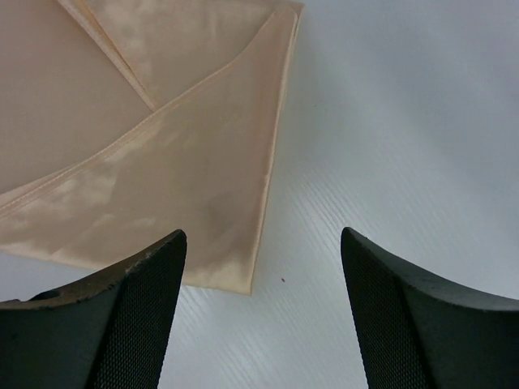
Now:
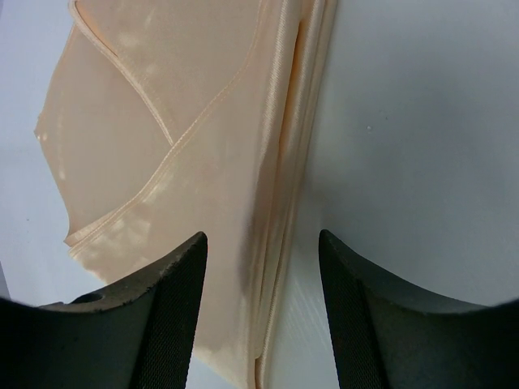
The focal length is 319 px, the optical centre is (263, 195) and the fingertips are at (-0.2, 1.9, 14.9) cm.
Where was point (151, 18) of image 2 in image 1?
[148, 6]
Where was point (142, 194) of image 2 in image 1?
[105, 152]
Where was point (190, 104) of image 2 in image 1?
[181, 77]
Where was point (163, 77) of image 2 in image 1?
[151, 52]
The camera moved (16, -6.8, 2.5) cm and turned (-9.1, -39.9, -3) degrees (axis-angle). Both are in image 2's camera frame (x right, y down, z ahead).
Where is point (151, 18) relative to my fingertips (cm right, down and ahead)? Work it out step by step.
Match in image 1: (148, 6)
Lens distortion: small
Corrected for the turn = (148, 6) rotated by (9.1, 39.9, 3) degrees = (393, -74)
Shift in x = 393 − 151 = 242 px
Pixels from centre = 393 − 263 = 130 px
Depth = (focal length × move right − pixels from centre × move ahead) ÷ shift = (319 × 16 − 130 × 2.5) ÷ 242 = (5104 − 325) ÷ 242 = 4779 ÷ 242 = 19.7 cm
Right of the camera ≈ -7.1 cm
Down from the camera ≈ -11.1 cm
From the fingertips = (right, down, depth) − fingertips = (-7.1, -11.1, 19.7) − (-0.2, 1.9, 14.9) = (-6.9, -13.0, 4.8) cm
Between the fingers? no
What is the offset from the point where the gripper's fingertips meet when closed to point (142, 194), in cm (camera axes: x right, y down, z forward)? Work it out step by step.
Match in image 1: (105, 152)
Lens distortion: small
Corrected for the turn = (105, 152) rotated by (9.1, 39.9, 3) degrees = (343, 100)
Shift in x = 343 − 142 = 201 px
Pixels from centre = 343 − 263 = 80 px
Depth = (focal length × move right − pixels from centre × move ahead) ÷ shift = (319 × 16 − 80 × 2.5) ÷ 201 = (5104 − 200) ÷ 201 = 4904 ÷ 201 = 24.4 cm
Right of the camera = (x − centre x) × depth ÷ focal length = (142 − 263) × 24.4 ÷ 319 = -9.3 cm
Down from the camera = (y − centre y) × depth ÷ focal length = (194 − 195) × 24.4 ÷ 319 = -0.1 cm
From the fingertips = (right, down, depth) − fingertips = (-9.3, -0.1, 24.4) − (-0.2, 1.9, 14.9) = (-9.1, -2.0, 9.5) cm
Between the fingers? no
